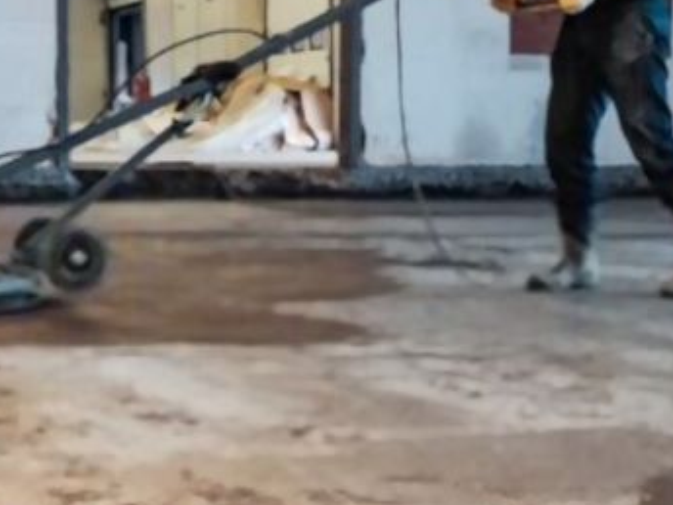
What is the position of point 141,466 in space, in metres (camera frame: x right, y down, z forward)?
(-0.27, 0.30, 2.26)

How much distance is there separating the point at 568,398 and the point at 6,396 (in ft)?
3.17

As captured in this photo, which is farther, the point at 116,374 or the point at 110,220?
the point at 110,220

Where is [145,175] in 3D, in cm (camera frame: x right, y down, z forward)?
(-111, -45, 948)

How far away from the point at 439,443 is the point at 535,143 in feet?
25.4

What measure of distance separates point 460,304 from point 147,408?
5.42ft

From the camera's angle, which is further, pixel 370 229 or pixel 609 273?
pixel 370 229

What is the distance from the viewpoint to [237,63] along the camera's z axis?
3.69 m

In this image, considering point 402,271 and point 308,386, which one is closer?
point 308,386

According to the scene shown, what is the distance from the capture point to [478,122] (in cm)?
990

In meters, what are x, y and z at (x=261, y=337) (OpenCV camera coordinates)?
(-0.17, 0.19, 3.59)

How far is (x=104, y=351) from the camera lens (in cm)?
333

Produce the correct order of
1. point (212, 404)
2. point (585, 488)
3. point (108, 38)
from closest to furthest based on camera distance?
point (585, 488) → point (212, 404) → point (108, 38)

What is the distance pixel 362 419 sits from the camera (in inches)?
103

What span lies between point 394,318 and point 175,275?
1.22m

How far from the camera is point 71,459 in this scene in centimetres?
231

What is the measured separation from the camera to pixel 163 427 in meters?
2.53

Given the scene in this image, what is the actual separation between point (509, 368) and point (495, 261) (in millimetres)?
2309

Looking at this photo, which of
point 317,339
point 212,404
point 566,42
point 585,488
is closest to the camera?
point 585,488

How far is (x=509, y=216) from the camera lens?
7944 mm

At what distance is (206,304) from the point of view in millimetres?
4237

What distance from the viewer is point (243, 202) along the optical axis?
30.1ft

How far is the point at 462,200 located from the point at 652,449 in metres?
7.05
